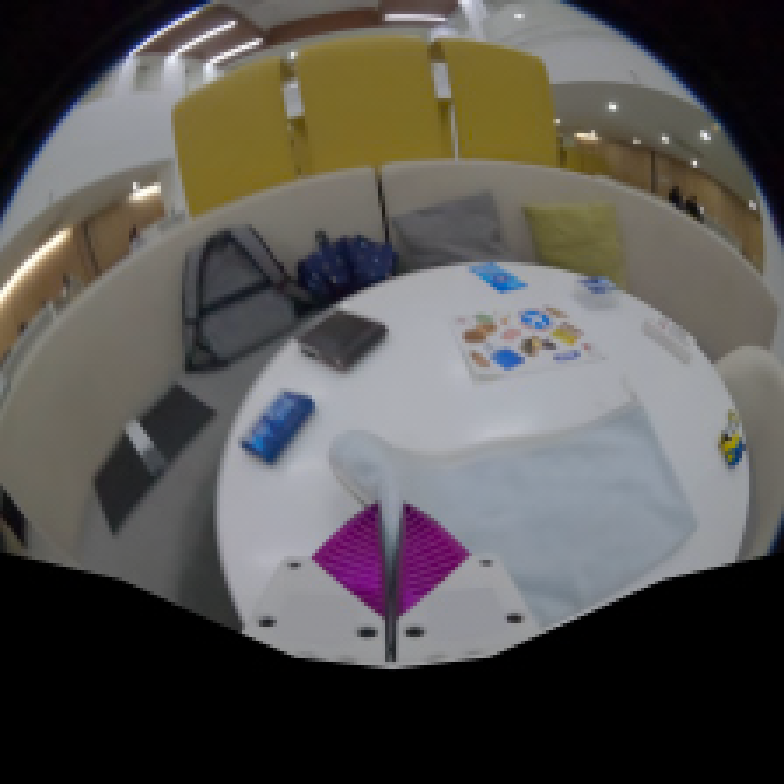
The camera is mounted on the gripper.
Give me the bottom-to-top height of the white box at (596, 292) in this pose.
Its top is 1.4 inches up.
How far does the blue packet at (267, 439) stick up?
It's 1.0 inches tall.
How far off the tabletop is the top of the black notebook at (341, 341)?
It reaches 1.0 inches.
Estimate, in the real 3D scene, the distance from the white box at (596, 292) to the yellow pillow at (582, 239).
approx 27.6 inches
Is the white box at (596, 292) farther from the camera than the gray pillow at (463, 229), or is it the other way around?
It would be the gray pillow.
